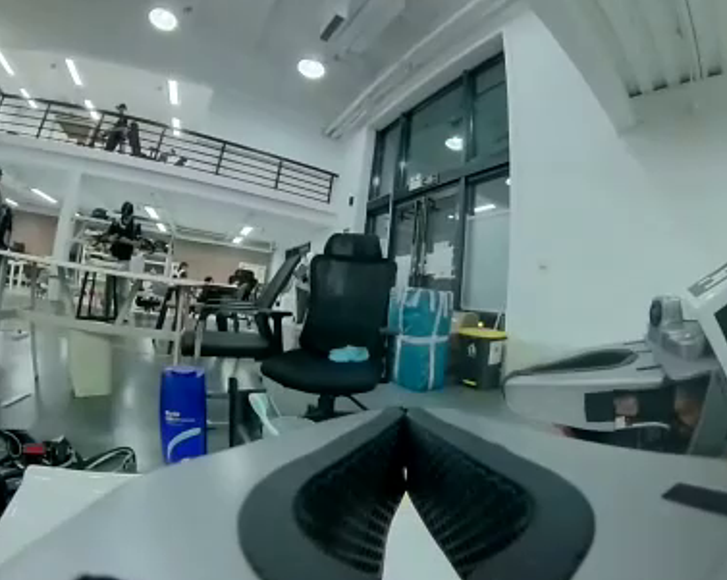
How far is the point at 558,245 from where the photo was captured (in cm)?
221.4

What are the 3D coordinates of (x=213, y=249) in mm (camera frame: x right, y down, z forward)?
(-3253, -834, 5985)

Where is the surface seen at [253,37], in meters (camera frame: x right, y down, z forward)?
(-2.125, -4.493, 4.091)

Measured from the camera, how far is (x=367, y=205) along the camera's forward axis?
5534mm

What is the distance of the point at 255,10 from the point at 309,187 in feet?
11.548

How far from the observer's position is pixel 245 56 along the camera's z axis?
4.466 metres

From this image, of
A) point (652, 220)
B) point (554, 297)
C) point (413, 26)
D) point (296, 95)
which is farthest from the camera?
point (296, 95)

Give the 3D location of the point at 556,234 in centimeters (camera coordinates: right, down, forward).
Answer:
(171.5, -48.7, 223.4)

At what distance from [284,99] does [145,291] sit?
4.690 m

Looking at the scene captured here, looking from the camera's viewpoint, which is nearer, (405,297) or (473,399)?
(473,399)

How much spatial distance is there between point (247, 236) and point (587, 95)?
654.4 cm

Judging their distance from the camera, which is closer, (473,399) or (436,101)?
(473,399)

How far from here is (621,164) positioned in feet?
5.599

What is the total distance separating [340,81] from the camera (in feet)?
16.568

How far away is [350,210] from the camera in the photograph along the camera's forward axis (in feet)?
18.371

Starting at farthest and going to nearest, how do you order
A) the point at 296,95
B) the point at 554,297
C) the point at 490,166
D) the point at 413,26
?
1. the point at 296,95
2. the point at 413,26
3. the point at 490,166
4. the point at 554,297

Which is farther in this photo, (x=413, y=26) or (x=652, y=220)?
(x=413, y=26)

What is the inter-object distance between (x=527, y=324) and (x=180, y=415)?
8.986 ft

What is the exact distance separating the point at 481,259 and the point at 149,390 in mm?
3447

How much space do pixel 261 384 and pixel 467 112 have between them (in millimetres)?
4279

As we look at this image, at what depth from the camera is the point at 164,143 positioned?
4.530 m

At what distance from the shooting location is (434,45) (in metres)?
3.477

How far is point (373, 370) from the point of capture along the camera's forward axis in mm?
1243
